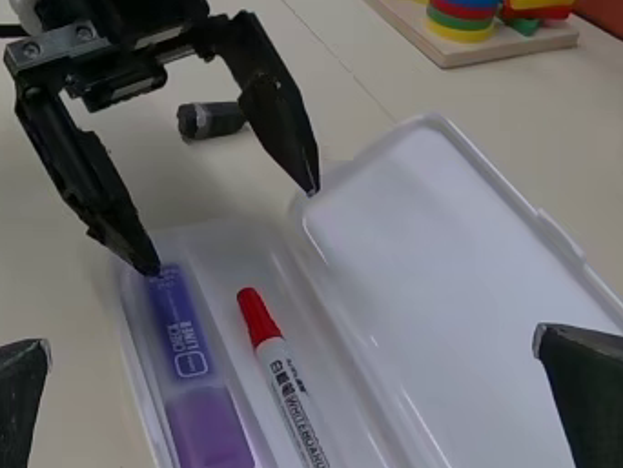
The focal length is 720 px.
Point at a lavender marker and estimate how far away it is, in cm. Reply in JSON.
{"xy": [214, 457], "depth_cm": 26.4}
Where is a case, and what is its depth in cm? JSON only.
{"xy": [408, 284], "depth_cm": 31.0}
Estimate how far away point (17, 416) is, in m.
0.09
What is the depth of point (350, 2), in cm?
57.0
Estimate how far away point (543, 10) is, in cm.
52.7
